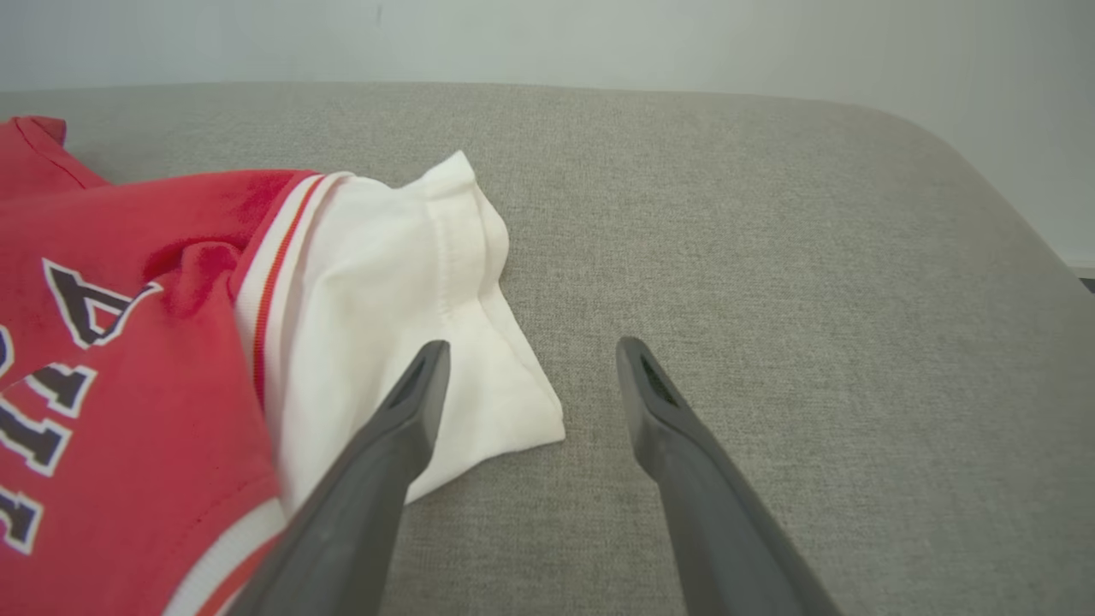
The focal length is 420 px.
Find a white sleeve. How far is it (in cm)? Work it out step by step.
Pixel: (411, 290)
Edge pixels: (266, 357), (511, 313)
Size in the image = √((511 - 266)² + (357 - 313)²) = 249 px
True size ≈ 8.0 cm
Depth = focal length × true size / size in the image = 420 × 8.0 / 249 = 13.5 cm
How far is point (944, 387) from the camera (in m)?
0.155
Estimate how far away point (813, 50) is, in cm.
39.8
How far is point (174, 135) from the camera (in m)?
0.240
